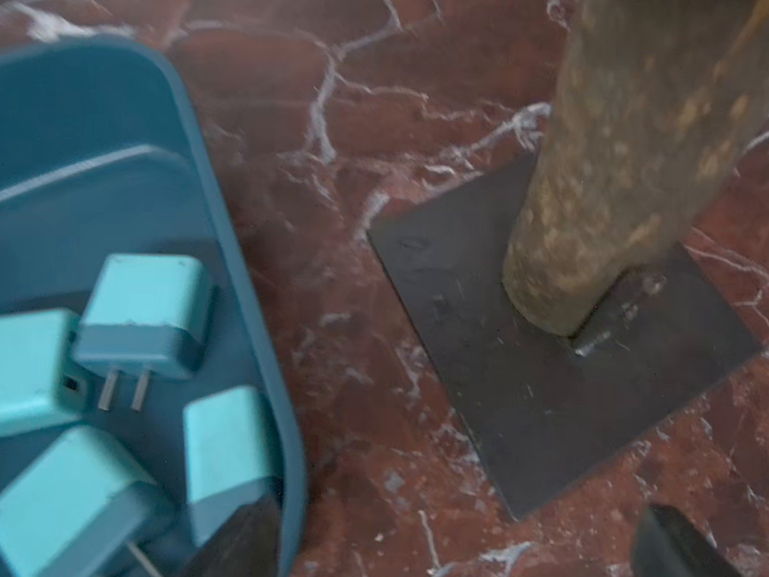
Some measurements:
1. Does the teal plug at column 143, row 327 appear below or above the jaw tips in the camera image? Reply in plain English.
The teal plug at column 143, row 327 appears above the jaw tips in the camera image.
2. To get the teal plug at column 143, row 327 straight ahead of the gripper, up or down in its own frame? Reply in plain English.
For pointing at the teal plug at column 143, row 327, the required vertical shift in the gripper's frame is down.
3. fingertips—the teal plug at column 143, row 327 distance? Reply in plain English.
The distance separating the teal plug at column 143, row 327 from the fingertips is 6.8 inches.
